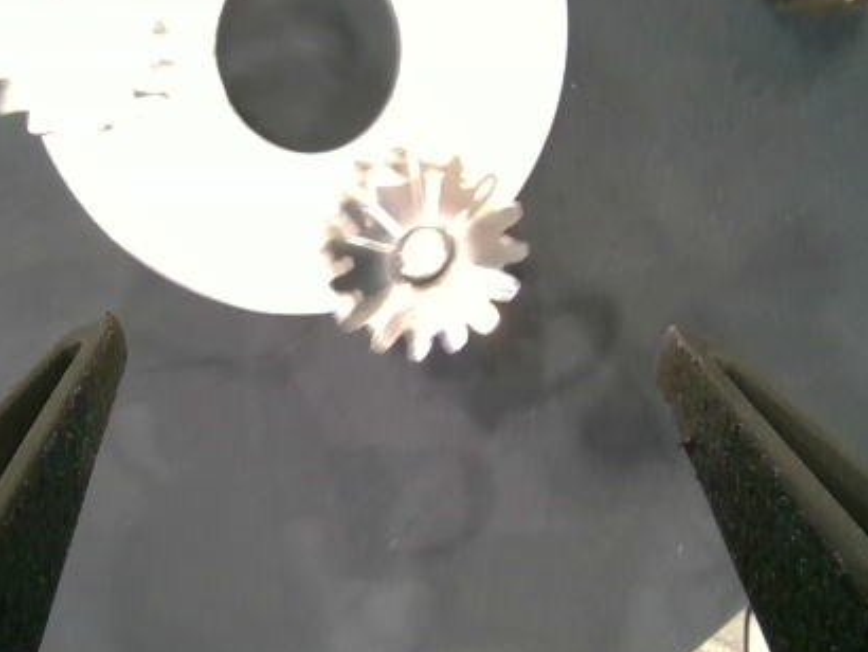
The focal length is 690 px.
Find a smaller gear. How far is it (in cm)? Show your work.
Pixel: (422, 248)
Edge pixels: (328, 234), (516, 278)
Apparent span = √((516 − 328)² + (278 − 234)²) = 193 px
True span ≈ 4.7 cm
Depth = focal length × true span / apparent span = 690 × 4.7 / 193 = 16.8 cm
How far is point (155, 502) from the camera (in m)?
0.222
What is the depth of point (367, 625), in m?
0.250
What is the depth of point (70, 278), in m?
0.194
